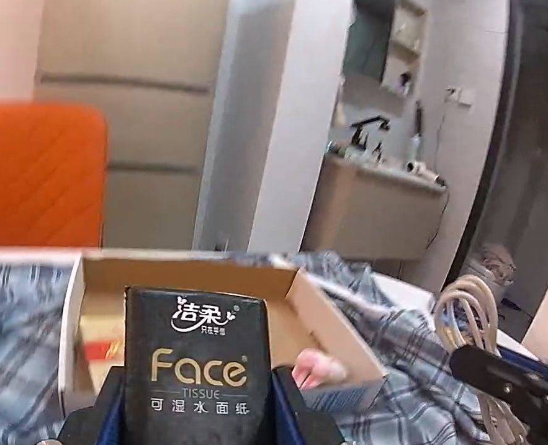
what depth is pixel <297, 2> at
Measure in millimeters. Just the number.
1185
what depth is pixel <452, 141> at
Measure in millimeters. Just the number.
2001
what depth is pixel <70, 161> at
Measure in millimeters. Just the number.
556
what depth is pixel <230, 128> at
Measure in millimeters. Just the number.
1596
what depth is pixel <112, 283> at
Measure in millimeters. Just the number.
352
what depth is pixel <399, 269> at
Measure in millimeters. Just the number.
2268
